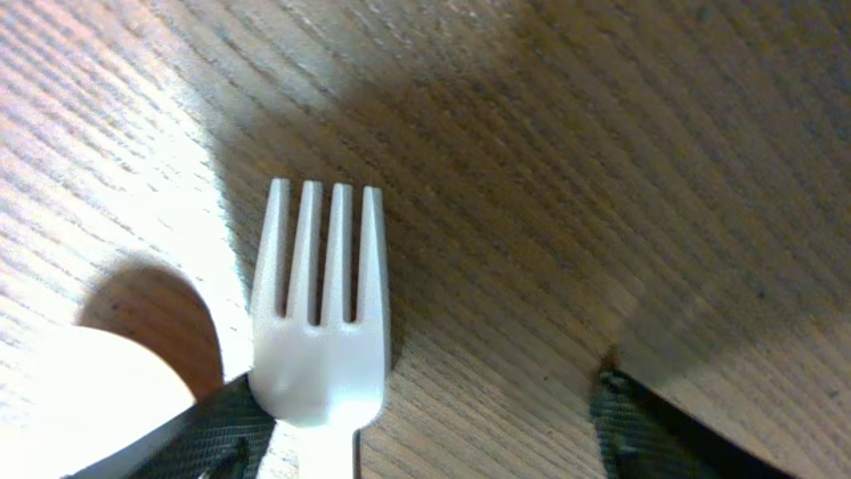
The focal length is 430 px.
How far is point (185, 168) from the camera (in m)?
0.07
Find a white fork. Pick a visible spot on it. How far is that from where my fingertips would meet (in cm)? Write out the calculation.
Where the fingertips would meet: at (425, 393), depth: about 9.5 cm
White fork: at (317, 374), depth: about 7.8 cm
Ahead = object depth - fingertip depth = 7.8 - 9.5 = -1.7 cm
Right of the fingertips: about -1.9 cm
Down from the fingertips: about -1.0 cm
Straight-line distance = sqrt(ahead^2 + right^2 + down^2) = sqrt((-1.7)^2 + (-1.9)^2 + (-1.0)^2) = 2.7 cm
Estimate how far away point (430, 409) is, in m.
0.10
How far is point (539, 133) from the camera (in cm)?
7.1
